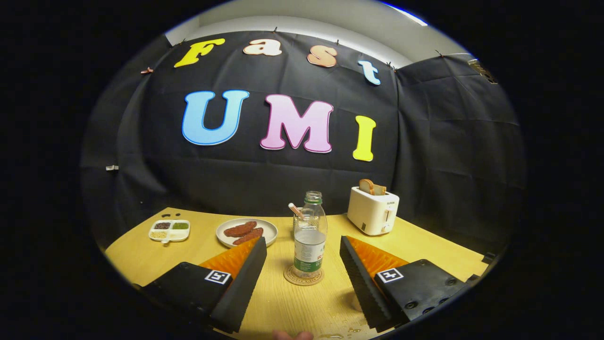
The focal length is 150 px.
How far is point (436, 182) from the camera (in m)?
0.73
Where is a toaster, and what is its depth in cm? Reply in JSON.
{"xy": [372, 209], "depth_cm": 48.0}
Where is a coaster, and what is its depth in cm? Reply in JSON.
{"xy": [296, 280], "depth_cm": 24.9}
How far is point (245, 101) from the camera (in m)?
0.58
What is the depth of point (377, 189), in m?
0.54
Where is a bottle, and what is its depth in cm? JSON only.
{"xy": [309, 227], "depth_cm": 25.1}
